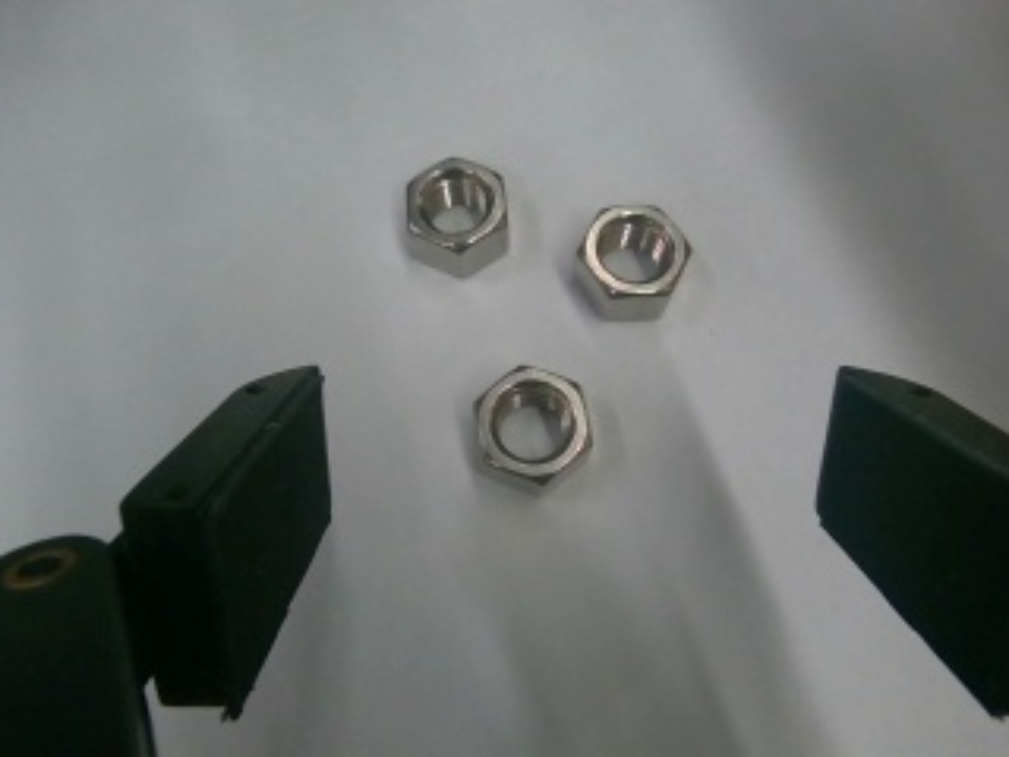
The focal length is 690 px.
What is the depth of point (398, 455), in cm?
13.5
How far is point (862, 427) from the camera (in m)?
0.089
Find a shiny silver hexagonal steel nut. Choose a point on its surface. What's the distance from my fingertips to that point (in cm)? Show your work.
Where the fingertips would meet: at (563, 417), depth ≈ 11.2 cm
Shiny silver hexagonal steel nut: at (458, 190), depth ≈ 14.6 cm
Ahead = object depth - fingertip depth = 14.6 - 11.2 = 3.4 cm
Right of the fingertips ≈ -2.0 cm
Down from the fingertips ≈ -4.6 cm
Straight-line distance = √(ahead² + right² + down²) = √(3.4² + (-2.0)² + (-4.6)²) = 6.1 cm
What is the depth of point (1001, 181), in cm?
15.3
